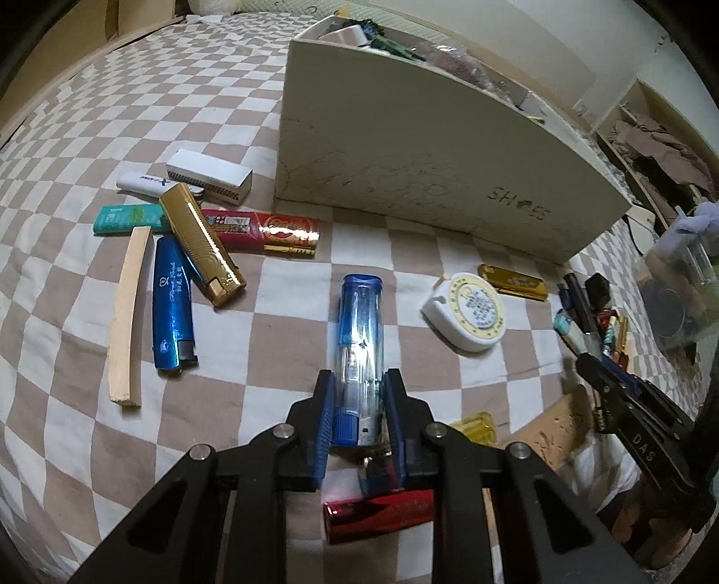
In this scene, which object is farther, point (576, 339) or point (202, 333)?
point (576, 339)

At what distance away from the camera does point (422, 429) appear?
0.254 ft

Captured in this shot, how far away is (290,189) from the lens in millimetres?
172

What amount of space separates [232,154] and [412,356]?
20.4 centimetres

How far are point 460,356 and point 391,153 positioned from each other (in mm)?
129

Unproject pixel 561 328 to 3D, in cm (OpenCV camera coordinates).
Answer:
(17.8, 1.7, 19.3)

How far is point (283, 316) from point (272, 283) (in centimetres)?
2.1

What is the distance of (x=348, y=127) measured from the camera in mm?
131

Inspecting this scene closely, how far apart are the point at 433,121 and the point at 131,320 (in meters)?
0.184

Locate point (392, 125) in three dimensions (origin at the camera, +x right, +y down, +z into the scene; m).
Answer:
(0.020, -0.102, 0.129)

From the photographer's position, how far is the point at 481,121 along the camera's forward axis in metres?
0.118

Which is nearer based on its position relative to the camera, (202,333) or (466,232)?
(202,333)

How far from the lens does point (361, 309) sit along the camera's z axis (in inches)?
5.28

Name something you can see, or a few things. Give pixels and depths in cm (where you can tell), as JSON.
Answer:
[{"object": "cream shoe box", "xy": [427, 179], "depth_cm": 16.4}, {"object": "clear blue lighter", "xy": [359, 323]}]

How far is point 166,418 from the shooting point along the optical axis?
0.319ft

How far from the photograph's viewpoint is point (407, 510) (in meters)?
0.102

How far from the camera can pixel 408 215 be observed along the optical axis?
19.6cm

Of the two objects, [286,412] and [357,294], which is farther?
[357,294]
